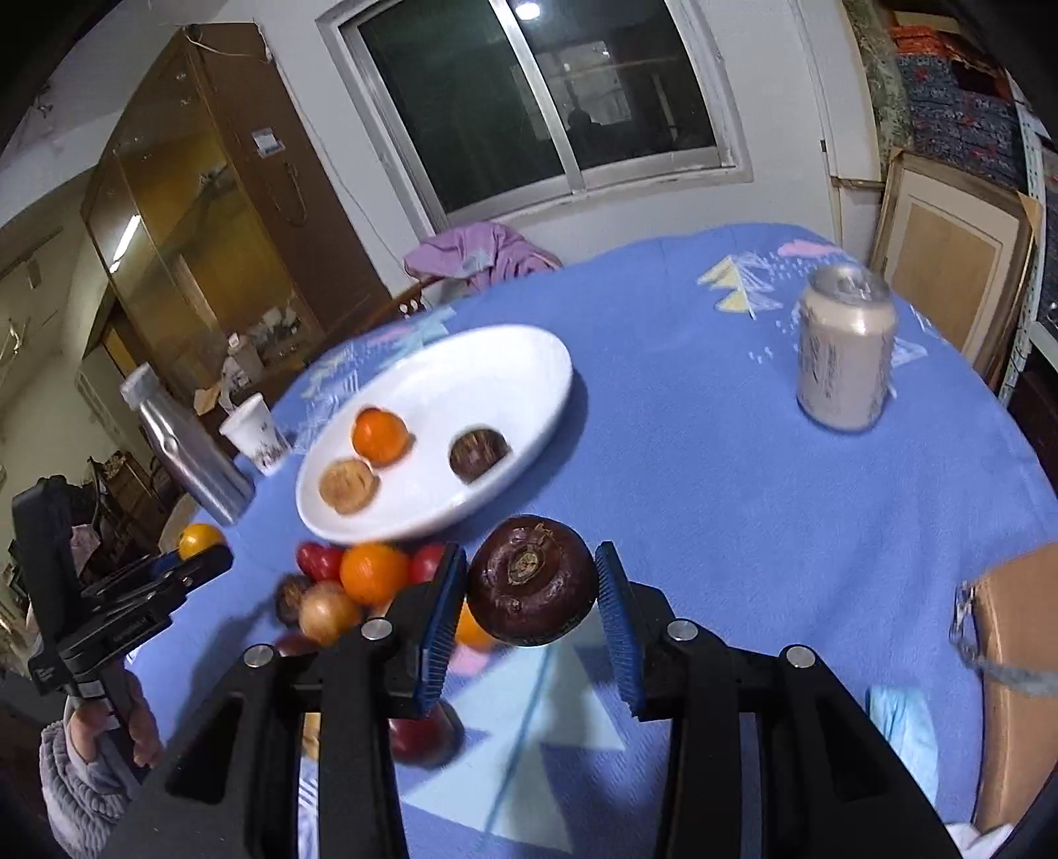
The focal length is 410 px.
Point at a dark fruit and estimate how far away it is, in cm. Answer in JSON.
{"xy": [532, 587], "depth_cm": 11.3}
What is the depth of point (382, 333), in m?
0.630
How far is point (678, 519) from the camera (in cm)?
21.2
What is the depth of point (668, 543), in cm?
20.3
